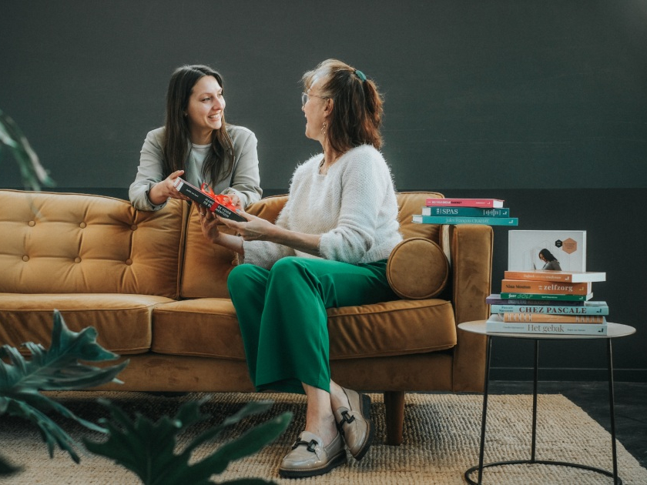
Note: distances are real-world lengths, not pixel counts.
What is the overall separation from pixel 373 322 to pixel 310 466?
0.44 m

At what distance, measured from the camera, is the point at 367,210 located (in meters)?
2.06

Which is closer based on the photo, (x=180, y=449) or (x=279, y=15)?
(x=180, y=449)

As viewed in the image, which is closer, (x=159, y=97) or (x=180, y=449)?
(x=180, y=449)

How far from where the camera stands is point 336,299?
2.01 metres

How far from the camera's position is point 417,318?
6.58 feet

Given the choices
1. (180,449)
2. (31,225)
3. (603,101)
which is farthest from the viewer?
(603,101)

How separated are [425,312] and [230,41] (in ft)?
6.65

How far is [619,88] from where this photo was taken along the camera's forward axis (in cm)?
329

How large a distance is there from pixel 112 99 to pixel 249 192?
1239 millimetres

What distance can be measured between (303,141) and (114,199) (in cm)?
108

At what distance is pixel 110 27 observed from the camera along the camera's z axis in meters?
3.52

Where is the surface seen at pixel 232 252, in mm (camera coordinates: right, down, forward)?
(-328, 37, 2554)

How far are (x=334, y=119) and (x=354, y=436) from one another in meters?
0.94

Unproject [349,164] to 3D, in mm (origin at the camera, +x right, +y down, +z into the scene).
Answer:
(76, -230, 2100)

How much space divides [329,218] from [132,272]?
2.84 feet

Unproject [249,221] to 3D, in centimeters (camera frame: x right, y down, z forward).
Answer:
(-21, -6, 204)

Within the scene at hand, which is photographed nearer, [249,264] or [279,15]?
[249,264]

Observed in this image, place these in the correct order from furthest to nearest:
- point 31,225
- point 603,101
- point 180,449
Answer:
point 603,101 > point 31,225 > point 180,449

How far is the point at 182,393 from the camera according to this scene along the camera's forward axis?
2.68 m

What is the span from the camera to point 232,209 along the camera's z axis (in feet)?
6.80

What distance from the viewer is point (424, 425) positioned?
228 centimetres

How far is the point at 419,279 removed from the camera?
207 centimetres
